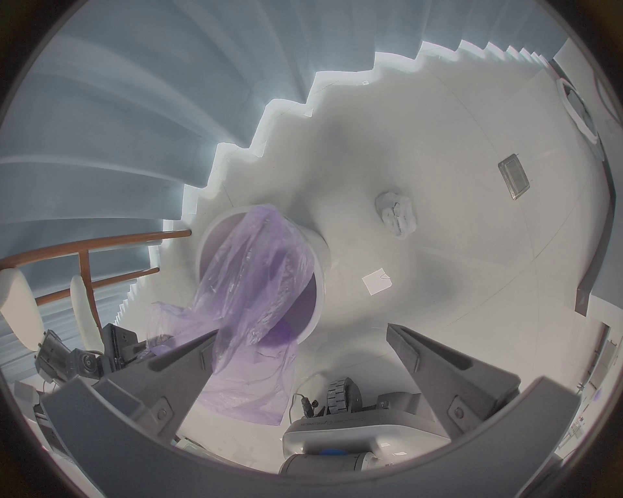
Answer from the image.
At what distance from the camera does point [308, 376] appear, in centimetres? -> approximately 45.4 cm
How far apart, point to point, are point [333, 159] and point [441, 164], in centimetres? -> approximately 29.4 cm
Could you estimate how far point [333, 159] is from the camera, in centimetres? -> approximately 40.7 cm
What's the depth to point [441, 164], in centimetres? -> approximately 34.6 cm
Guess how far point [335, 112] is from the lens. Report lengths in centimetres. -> approximately 39.0 cm
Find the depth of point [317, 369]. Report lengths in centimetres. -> approximately 44.8 cm
